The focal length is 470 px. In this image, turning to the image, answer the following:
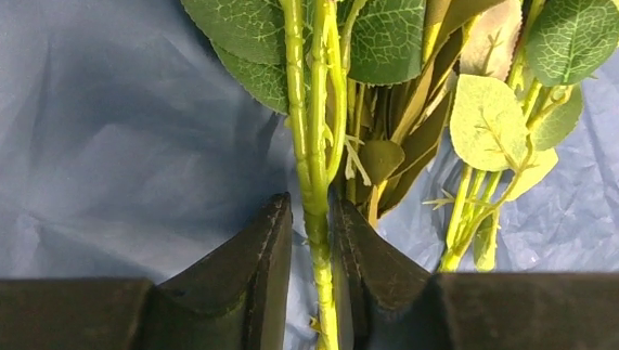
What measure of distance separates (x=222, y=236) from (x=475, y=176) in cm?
10.7

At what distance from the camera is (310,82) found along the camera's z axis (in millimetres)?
114

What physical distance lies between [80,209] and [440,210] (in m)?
0.136

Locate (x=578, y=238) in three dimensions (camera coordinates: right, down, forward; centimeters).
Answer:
(13.9, 3.3, 24.0)

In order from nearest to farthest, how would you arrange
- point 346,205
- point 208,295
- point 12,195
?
point 208,295 → point 12,195 → point 346,205

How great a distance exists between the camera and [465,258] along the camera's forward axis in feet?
0.688

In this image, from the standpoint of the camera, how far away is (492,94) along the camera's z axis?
17.1 centimetres

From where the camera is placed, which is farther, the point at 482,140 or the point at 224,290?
the point at 482,140

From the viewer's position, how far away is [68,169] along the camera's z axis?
0.367ft

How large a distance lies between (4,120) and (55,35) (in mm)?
21

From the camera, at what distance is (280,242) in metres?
0.115

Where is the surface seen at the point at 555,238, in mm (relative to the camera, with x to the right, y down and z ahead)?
(125, 32, 236)

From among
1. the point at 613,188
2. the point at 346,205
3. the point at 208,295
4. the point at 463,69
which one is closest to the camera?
the point at 208,295

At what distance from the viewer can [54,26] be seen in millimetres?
100

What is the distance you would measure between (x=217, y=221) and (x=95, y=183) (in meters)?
0.037

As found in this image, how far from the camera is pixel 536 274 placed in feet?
0.114

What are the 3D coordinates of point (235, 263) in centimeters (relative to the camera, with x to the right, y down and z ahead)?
(-1.4, 1.7, 9.2)

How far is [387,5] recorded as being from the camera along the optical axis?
4.39 inches

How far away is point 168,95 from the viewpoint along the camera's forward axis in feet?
0.392

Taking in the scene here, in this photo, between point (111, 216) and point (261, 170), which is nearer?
point (111, 216)

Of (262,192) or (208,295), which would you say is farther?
(262,192)

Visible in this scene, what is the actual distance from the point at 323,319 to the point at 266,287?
83 mm

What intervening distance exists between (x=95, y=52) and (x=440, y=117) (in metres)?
0.096
